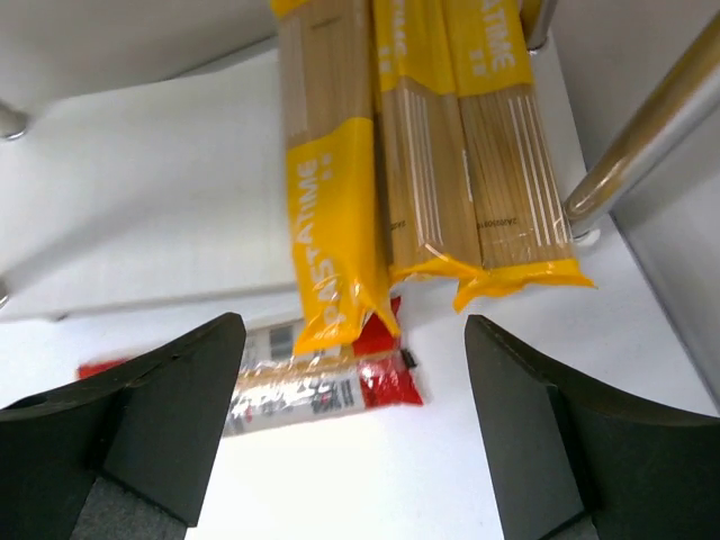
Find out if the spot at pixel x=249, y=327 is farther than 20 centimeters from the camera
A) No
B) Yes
B
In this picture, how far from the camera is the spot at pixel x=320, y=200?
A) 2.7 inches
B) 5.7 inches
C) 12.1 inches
C
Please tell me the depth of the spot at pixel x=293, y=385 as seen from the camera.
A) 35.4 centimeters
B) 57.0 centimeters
A
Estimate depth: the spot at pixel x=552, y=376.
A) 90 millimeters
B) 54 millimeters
A
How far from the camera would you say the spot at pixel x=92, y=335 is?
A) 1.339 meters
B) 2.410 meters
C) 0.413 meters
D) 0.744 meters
C
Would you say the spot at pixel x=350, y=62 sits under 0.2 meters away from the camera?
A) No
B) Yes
A
